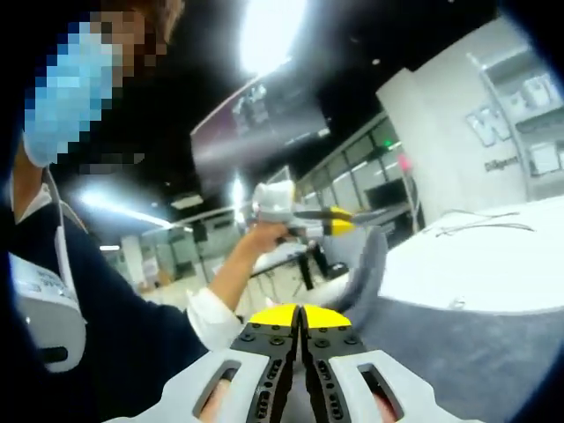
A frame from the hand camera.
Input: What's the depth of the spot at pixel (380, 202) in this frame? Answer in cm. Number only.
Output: 327.1
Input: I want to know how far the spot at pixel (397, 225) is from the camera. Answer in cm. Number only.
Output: 230.2
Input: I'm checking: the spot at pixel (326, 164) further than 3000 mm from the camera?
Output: yes
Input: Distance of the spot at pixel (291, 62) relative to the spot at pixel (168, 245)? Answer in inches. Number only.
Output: 205.9
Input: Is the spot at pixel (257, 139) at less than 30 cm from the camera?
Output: no
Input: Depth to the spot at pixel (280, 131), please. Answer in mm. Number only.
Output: 546
